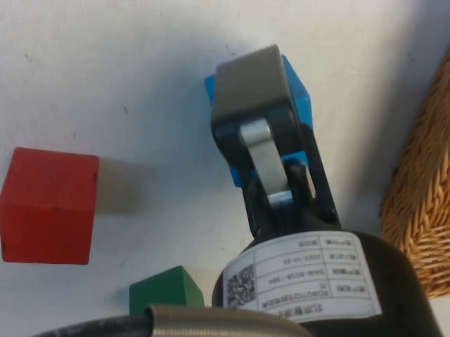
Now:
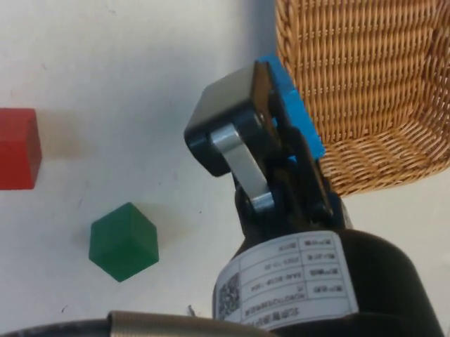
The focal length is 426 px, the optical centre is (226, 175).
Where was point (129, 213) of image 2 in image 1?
[180, 277]
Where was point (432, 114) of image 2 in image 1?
out of view
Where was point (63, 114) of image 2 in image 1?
[132, 165]
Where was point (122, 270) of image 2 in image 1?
out of view
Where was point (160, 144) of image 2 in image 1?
[236, 206]
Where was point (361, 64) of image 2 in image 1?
out of view
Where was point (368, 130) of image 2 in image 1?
out of view
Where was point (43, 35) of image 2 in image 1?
[134, 71]
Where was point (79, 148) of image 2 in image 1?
[140, 204]
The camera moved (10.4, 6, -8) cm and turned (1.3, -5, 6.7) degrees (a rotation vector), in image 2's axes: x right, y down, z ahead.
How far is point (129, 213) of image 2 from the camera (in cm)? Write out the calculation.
In image 1: (180, 277)
Lens distortion: small
Without the rotation = (180, 277) rotated by (-1.3, 5, -6.7) degrees = (230, 289)
Shift in x = 230 - 129 = 101 px
Pixels from centre = 230 - 226 = 4 px
Depth = (focal length · move right - pixels from centre · move ahead) / shift = (426 · 10.4 - 4 · (-8)) / 101 = (4430.4 - (-32)) / 101 = 4462.4 / 101 = 44.2 cm
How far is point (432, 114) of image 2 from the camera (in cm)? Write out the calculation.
In image 1: out of view, so can't triangulate
Depth ≈ 41.7 cm
